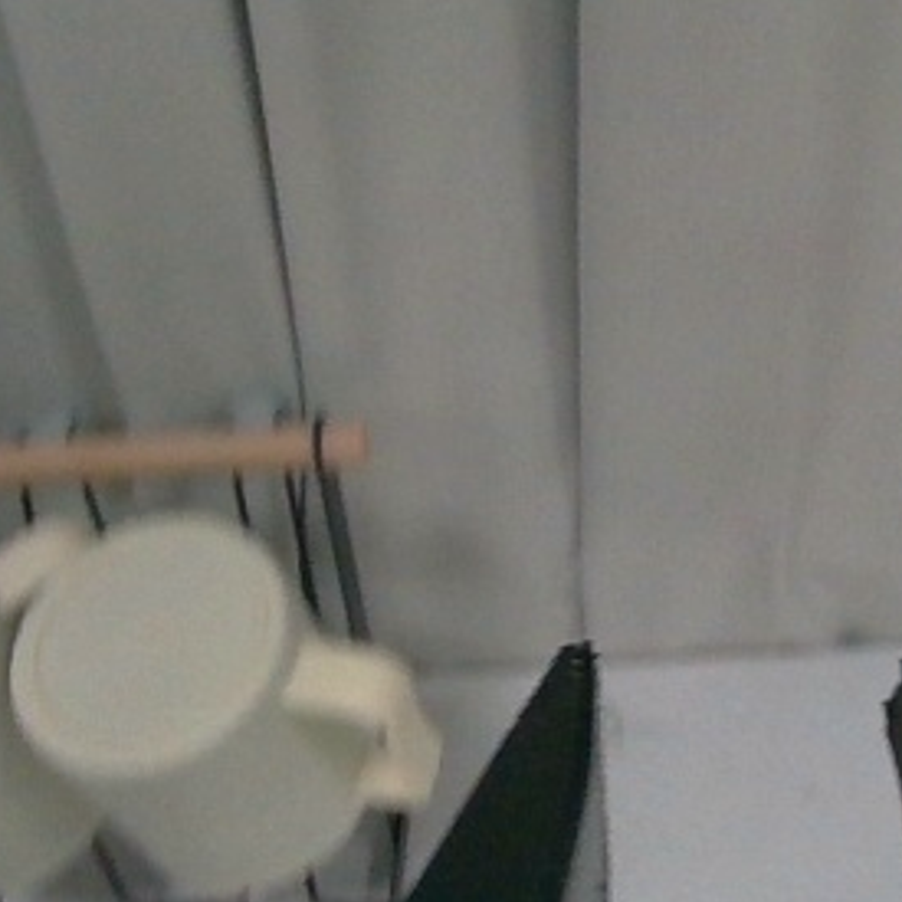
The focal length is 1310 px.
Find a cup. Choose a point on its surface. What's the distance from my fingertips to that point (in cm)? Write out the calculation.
Where the fingertips would meet: at (688, 667), depth ~ 10.0 cm
Cup: at (260, 752), depth ~ 33.8 cm
Forward = object depth - fingertip depth = 33.8 - 10.0 = 23.8 cm
Right of the fingertips ~ -9.2 cm
Down from the fingertips ~ 7.6 cm
Total distance = sqrt(forward**2 + right**2 + down**2) = sqrt(23.8**2 + (-9.2)**2 + 7.6**2) = 26.6 cm
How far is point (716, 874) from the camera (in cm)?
45.8
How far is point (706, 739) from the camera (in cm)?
51.6
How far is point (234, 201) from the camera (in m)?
0.41
